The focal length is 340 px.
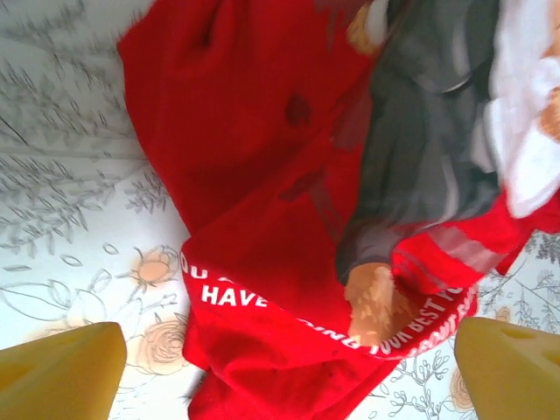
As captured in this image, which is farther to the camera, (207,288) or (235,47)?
(235,47)

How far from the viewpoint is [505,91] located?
125mm

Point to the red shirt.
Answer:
(263, 175)

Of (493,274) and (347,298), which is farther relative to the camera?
(493,274)

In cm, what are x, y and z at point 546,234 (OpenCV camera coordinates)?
(22.4, 2.1, 28.6)

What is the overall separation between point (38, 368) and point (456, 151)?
13.0 centimetres

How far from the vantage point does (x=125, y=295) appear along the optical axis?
0.503 ft

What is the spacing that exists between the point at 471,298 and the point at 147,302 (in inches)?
6.17

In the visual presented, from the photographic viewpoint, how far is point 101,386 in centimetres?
8.4

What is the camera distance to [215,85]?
14.9 cm

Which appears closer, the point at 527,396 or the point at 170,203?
the point at 527,396

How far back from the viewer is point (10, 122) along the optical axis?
0.134 meters

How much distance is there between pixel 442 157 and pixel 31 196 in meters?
0.159

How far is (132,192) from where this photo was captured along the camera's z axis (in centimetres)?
15.3

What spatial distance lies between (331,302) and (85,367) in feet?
0.245

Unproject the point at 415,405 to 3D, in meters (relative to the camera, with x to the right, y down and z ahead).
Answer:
(0.089, 0.132, 0.228)

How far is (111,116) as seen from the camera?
0.489 feet

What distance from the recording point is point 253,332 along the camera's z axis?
14.5 cm
